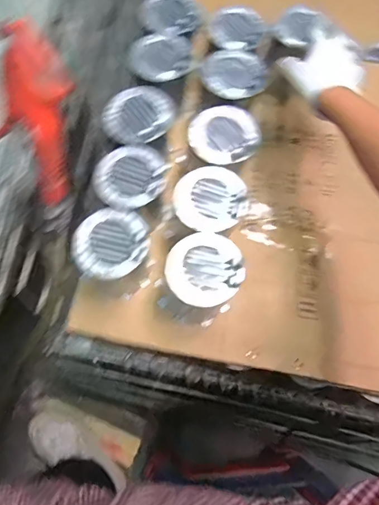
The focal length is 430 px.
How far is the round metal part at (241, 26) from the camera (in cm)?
65.9
